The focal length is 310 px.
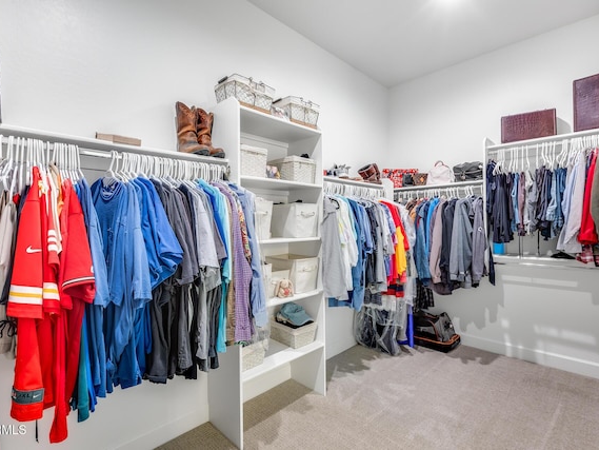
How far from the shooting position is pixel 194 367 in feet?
4.99

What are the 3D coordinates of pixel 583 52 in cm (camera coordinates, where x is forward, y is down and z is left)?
(276, -147, -241)

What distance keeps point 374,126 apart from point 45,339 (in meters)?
3.57

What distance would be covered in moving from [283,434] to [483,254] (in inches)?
85.3

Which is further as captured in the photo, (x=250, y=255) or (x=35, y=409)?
(x=250, y=255)

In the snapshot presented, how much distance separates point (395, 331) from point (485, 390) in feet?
2.76

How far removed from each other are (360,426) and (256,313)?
3.53ft

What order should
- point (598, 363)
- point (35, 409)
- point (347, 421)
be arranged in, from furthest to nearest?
point (598, 363)
point (347, 421)
point (35, 409)

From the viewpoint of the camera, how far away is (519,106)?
308cm

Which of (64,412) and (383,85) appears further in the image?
(383,85)

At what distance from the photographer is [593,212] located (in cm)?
230

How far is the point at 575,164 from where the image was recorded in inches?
95.8

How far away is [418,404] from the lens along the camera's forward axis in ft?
7.48

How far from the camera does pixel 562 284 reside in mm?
2834

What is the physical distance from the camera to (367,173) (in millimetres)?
3250

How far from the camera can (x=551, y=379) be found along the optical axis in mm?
2644

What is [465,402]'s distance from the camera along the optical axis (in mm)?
2309

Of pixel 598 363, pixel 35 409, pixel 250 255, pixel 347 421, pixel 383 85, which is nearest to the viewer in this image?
pixel 35 409

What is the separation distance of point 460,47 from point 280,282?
292 centimetres

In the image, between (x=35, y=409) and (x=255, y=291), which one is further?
(x=255, y=291)

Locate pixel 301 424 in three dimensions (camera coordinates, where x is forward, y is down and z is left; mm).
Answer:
(2051, 1295, -11)

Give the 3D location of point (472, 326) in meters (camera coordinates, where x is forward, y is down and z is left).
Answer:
(3.33, 1.05, -1.78)

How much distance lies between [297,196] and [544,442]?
2.20 metres
